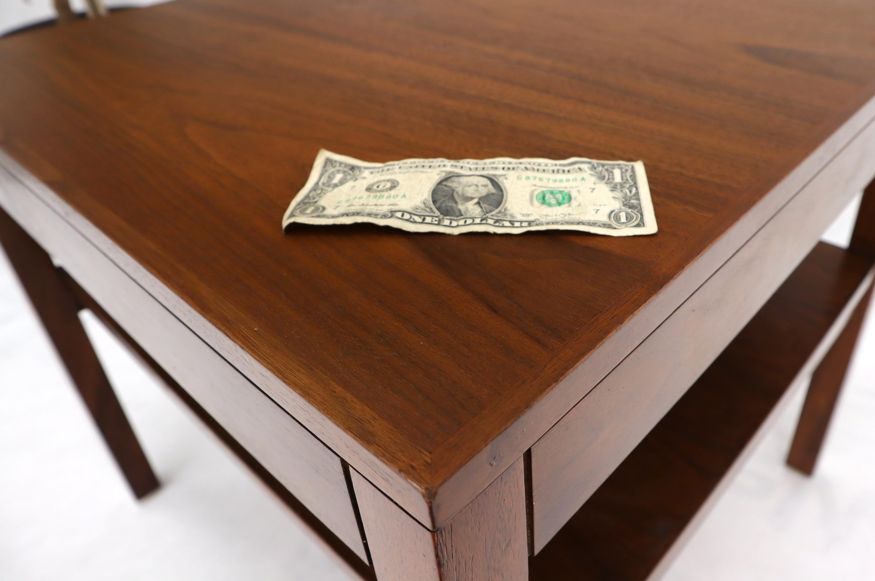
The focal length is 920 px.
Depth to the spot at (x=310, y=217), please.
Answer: 39.6cm
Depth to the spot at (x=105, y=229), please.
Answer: 41.3cm
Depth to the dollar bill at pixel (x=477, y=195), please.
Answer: 40.2cm
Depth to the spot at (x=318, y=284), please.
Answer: 36.3cm
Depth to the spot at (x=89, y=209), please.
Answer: 42.8cm
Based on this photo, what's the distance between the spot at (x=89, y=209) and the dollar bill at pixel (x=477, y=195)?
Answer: 18.2cm
